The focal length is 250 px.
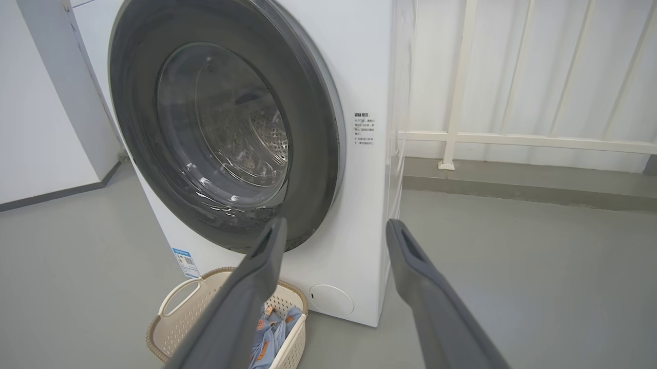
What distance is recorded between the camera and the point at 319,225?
396 millimetres

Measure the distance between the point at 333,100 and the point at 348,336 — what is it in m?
0.494

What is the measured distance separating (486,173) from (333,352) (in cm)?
90.6

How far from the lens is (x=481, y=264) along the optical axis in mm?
701

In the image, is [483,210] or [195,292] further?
[483,210]

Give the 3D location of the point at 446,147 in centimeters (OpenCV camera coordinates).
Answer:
(50.0, -15.5, 104.9)

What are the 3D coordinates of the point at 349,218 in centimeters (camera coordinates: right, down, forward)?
(3.8, 5.6, 42.6)

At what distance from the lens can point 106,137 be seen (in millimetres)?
1435

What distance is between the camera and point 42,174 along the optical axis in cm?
119.2

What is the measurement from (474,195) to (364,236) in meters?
0.786

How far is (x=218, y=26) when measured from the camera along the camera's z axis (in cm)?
32.9

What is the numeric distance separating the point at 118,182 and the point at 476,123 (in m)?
1.800

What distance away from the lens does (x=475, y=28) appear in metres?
0.866

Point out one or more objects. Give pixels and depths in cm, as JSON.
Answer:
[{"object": "washing machine", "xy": [359, 204], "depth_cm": 40.7}]

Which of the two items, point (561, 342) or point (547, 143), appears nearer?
point (561, 342)

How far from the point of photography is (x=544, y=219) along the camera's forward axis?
855 mm

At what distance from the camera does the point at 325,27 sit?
0.307 meters

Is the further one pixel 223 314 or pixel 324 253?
pixel 324 253
